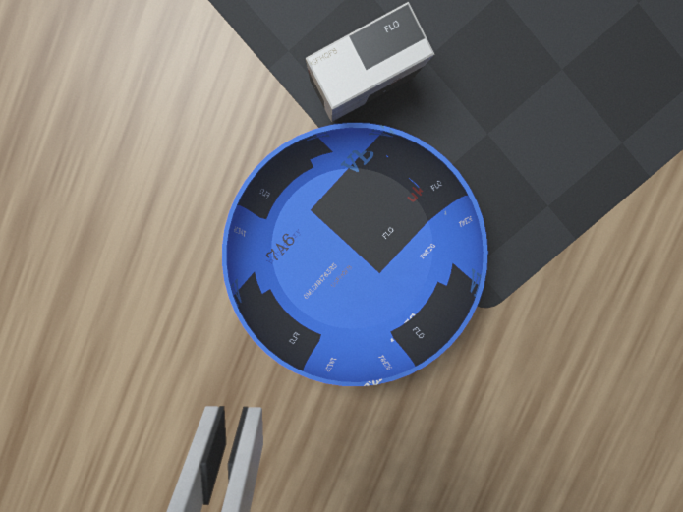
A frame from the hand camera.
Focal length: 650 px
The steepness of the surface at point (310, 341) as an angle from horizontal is 51°.
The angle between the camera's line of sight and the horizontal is 82°.
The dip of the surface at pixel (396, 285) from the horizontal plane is 0°.
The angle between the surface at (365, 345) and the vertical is 41°.
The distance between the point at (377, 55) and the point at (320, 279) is 12.2 cm.
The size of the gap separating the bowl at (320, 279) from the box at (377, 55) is 0.4 cm.
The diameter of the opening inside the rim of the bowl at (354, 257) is 12.0 cm.
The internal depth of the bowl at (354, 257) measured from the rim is 3.2 cm.
